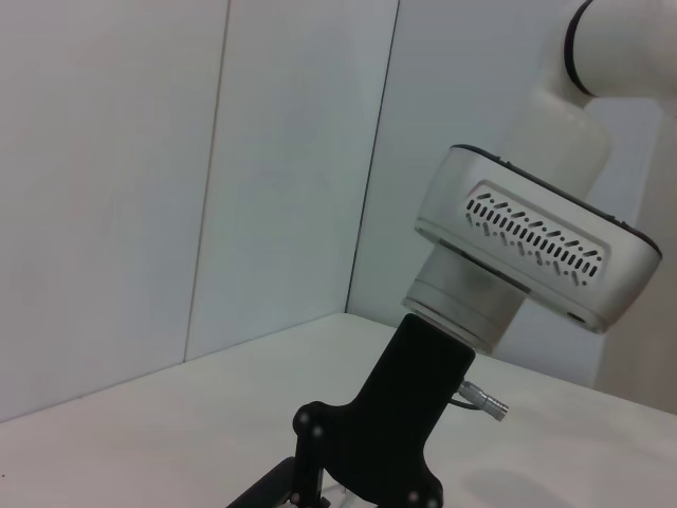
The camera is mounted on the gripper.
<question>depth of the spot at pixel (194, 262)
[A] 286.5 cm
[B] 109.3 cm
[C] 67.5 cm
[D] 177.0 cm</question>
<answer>[C]</answer>
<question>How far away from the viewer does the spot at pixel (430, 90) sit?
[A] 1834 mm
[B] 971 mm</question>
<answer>[B]</answer>
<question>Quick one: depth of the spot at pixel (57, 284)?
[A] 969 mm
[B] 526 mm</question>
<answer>[B]</answer>
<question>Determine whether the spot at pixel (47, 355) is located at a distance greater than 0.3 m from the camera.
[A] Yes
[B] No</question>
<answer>[A]</answer>
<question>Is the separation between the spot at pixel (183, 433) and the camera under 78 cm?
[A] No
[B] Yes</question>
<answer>[B]</answer>
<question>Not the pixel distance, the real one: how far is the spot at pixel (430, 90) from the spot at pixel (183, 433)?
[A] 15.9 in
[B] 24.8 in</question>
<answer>[B]</answer>
